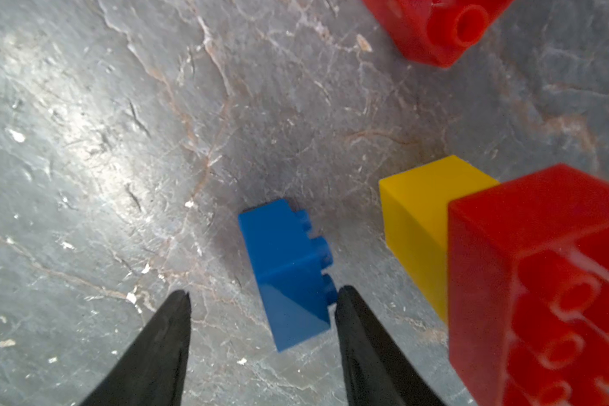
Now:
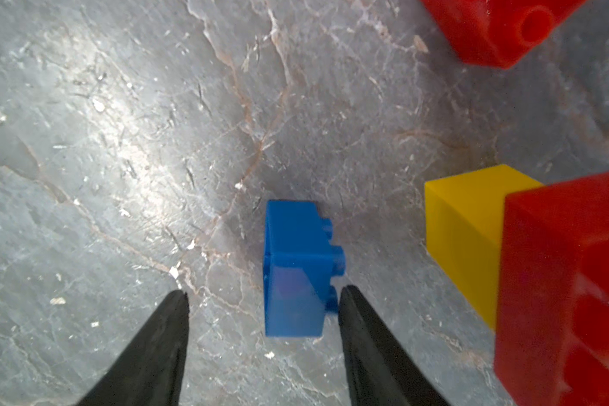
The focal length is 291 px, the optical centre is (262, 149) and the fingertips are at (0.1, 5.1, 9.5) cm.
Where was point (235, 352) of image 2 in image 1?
[207, 364]
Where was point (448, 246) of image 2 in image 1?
[404, 242]
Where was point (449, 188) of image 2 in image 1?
[401, 186]
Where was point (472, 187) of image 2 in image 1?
[421, 185]
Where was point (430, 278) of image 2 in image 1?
[391, 269]
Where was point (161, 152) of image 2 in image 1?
[99, 178]
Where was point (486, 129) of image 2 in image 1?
[435, 122]
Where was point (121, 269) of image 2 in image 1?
[73, 301]
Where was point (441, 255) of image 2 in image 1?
[398, 249]
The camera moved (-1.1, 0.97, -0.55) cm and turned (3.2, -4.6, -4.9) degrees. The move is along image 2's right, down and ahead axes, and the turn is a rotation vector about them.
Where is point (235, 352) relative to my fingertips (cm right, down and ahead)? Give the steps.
Match in image 1: (207, 364)
Lens distortion: small
With the camera's turn undone = (207, 364) rotated by (-3.2, 4.6, 4.9) degrees = (210, 382)
Shift in y = 382 − 352 = 30 px
Pixels from centre = 382 − 149 = 233 px
Depth = (focal length × move down − pixels from centre × move ahead) / shift = (291 × 0.97 − 233 × (-0.55)) / 30 = (282.27 − (-128.15)) / 30 = 410.42 / 30 = 13.7 cm
Right of the camera ≈ -1.3 cm
Down from the camera ≈ 8.9 cm
Offset = (right, down, depth) − fingertips = (-1.3, 8.9, 13.7) − (0.1, 5.1, 9.5) = (-1.4, 3.8, 4.2) cm
Would the fingertips close on that exact spot? no
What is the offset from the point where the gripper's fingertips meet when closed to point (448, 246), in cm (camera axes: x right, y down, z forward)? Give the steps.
Match in image 1: (404, 242)
Lens distortion: small
With the camera's turn undone = (404, 242) rotated by (-3.2, 4.6, 4.9) degrees = (428, 279)
Shift in y = 279 − 246 = 33 px
Pixels from centre = 279 − 149 = 130 px
Depth = (focal length × move down − pixels from centre × move ahead) / shift = (291 × 0.97 − 130 × (-0.55)) / 33 = (282.27 − (-71.5)) / 33 = 353.77 / 33 = 10.7 cm
Right of the camera ≈ 6.8 cm
Down from the camera ≈ 3.3 cm
Offset = (right, down, depth) − fingertips = (6.8, 3.3, 10.7) − (0.1, 5.1, 9.5) = (6.7, -1.8, 1.2) cm
Would the fingertips close on that exact spot? no
